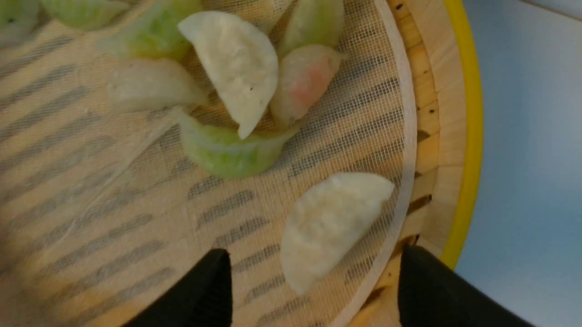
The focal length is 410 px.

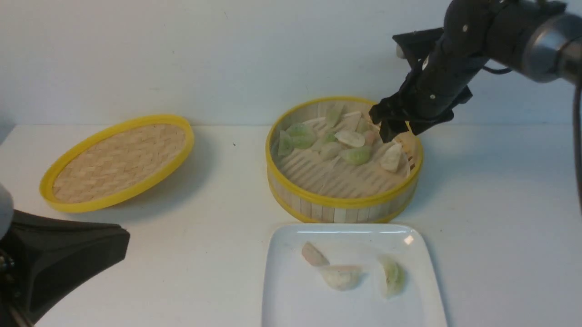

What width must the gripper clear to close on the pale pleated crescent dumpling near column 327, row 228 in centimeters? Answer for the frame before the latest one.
About 3.4 cm.

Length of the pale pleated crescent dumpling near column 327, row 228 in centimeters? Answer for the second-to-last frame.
About 6.3 cm.

